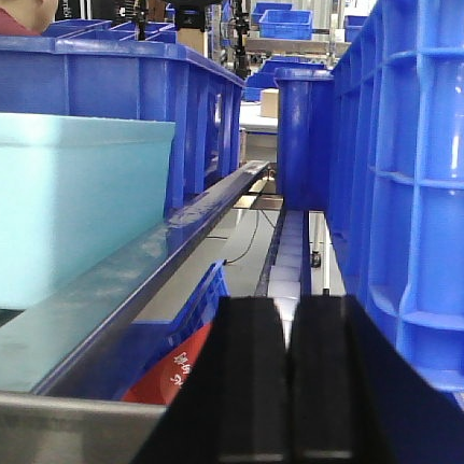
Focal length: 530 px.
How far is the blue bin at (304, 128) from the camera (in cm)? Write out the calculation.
Physical span ≈ 16.9 cm
Edge pixels: (304, 69), (304, 209)
Span in pixels = 209 - 69 = 140 px
Distance = focal length × physical span / span in pixels = 530 × 16.9 / 140 = 64.0 cm
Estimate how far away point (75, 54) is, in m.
0.492
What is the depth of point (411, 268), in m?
0.227
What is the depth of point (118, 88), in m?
0.499
